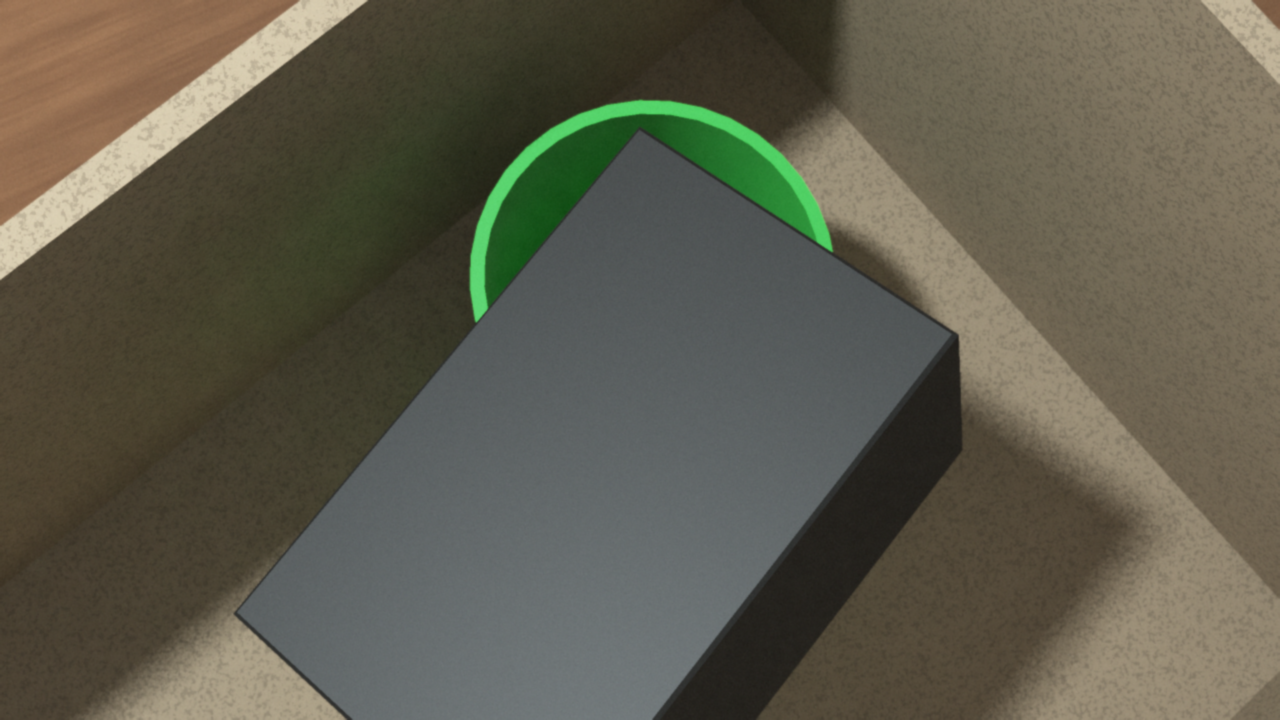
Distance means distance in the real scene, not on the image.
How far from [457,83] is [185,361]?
9.4 cm

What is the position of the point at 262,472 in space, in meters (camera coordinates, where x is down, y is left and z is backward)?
(0.031, 0.103, -0.412)

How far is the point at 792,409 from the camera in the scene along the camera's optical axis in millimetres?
242

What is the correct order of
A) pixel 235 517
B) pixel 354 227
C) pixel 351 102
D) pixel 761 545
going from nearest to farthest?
pixel 761 545
pixel 351 102
pixel 354 227
pixel 235 517

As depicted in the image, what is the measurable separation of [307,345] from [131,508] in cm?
6.4

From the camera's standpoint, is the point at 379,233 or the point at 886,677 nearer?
the point at 379,233

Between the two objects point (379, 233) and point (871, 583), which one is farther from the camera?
point (871, 583)

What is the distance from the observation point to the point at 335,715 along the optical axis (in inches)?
15.85

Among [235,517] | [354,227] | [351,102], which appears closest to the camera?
[351,102]

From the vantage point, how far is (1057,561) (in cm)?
42.3

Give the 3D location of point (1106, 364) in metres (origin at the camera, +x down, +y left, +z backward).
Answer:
(0.001, -0.127, -0.412)

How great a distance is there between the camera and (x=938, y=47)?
1.200 ft

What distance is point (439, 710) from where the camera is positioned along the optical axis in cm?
23.7

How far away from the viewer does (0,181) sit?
16.71 inches

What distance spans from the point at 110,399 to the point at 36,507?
0.153ft

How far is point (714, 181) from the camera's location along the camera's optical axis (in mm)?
258

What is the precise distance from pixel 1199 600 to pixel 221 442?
0.275 metres

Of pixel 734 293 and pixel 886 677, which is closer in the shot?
pixel 734 293

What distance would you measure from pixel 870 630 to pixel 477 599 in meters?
0.199

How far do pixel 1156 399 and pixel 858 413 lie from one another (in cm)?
19.2

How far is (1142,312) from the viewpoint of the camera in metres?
0.374

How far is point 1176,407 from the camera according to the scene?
39.5 centimetres

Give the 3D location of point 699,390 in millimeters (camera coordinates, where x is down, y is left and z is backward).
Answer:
(5, -10, -246)
